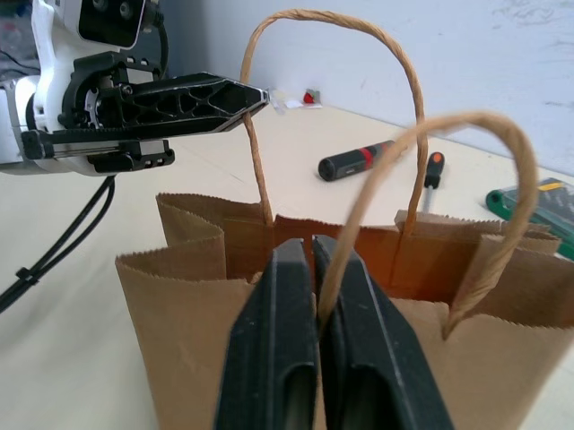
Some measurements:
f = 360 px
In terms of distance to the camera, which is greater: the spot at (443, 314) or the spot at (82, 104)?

When the spot at (443, 314) and the spot at (82, 104) are compared by camera distance, the farther is the spot at (82, 104).

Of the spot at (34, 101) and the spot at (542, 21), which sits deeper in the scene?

Between the spot at (542, 21) and the spot at (34, 101), the one that lies farther from the camera is the spot at (542, 21).

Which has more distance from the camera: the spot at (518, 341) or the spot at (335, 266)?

Of the spot at (335, 266) and the spot at (518, 341), the more remote from the camera is the spot at (518, 341).

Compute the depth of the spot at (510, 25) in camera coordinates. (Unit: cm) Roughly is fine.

Along the camera's viewing axis, the spot at (510, 25) is 58 centimetres out.

